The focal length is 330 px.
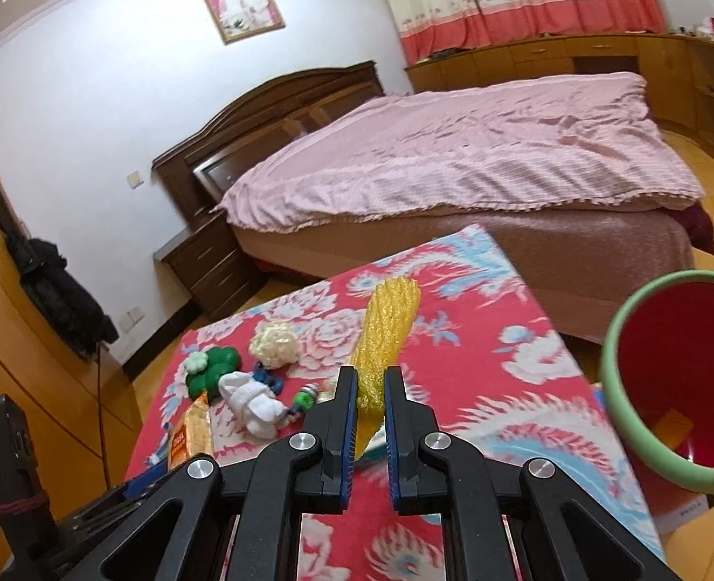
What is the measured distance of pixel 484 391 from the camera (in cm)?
26.0

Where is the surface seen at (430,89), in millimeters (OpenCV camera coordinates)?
(720, -2019, 2861)

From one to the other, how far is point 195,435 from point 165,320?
2009 mm

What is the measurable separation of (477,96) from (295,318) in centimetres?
182.1

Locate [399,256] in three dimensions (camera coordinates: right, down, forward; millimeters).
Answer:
(63, -50, 489)

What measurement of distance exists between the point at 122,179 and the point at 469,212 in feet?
6.212

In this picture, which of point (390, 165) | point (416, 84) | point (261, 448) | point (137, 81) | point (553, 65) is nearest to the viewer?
point (261, 448)

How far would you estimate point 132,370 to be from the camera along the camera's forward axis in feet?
5.692

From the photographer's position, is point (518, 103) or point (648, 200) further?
point (518, 103)

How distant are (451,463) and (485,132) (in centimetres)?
120.0

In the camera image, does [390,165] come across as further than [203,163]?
No

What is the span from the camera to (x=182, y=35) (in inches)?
59.18

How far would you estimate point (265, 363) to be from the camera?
1.225 feet

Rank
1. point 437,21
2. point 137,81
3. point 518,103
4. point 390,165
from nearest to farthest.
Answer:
1. point 390,165
2. point 518,103
3. point 137,81
4. point 437,21

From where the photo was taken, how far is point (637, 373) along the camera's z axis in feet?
0.994

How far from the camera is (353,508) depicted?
22.3 centimetres

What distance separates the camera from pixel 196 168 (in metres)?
1.763

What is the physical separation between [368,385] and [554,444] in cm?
17.7

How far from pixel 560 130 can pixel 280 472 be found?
100.9 cm

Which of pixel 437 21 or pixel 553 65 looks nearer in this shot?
pixel 553 65

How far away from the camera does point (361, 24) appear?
7.932 feet

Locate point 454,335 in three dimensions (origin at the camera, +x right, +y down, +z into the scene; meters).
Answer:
(0.098, 0.046, 0.325)

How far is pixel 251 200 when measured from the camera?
5.157 ft
